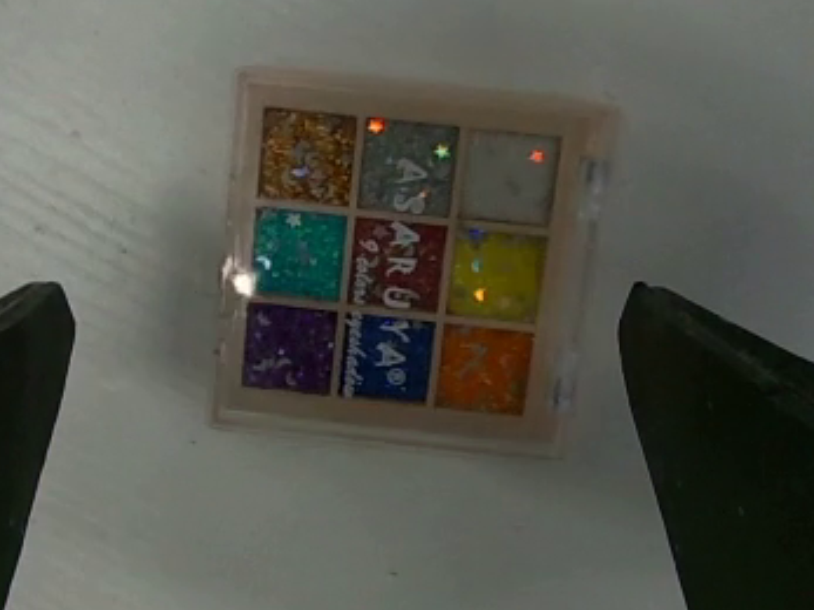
Please check if the fingers are aligned to the square glitter palette within 0.01 metres. Yes or no? no
The square glitter palette: how far in front of the fingers, along the direction the hand points? (Unit: m) 0.022 metres
